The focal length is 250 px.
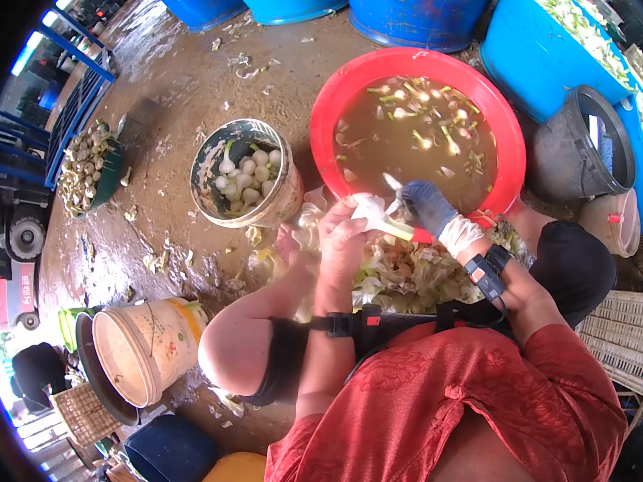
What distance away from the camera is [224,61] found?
83.9 centimetres

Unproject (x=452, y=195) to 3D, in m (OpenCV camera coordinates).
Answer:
(0.349, -0.124, 0.585)

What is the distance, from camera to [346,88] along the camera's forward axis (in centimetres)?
59.8

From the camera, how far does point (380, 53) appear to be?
21.05 inches

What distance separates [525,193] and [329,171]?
2.059 feet

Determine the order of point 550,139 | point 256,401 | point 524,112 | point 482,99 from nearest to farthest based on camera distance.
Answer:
point 256,401 → point 550,139 → point 482,99 → point 524,112

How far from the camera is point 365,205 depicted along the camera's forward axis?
1.015 feet

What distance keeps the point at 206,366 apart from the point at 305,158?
24.74 inches

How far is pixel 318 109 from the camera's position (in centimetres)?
55.9

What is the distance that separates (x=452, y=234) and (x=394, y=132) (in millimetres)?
396

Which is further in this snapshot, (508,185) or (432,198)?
(508,185)

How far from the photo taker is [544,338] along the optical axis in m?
0.181

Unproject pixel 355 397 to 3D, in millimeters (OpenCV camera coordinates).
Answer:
(34, 175, 233)

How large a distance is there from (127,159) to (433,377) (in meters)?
1.310

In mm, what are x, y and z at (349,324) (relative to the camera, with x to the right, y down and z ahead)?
(38, 120, 338)

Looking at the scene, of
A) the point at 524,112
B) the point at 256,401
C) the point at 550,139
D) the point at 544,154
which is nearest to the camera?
the point at 256,401

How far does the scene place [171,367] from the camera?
0.527 meters

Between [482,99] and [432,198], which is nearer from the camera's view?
[432,198]

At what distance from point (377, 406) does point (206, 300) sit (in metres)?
0.708

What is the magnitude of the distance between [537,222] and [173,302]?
3.480 feet

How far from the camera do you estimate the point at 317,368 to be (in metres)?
0.314

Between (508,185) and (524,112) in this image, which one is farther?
(524,112)

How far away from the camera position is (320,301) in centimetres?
33.7
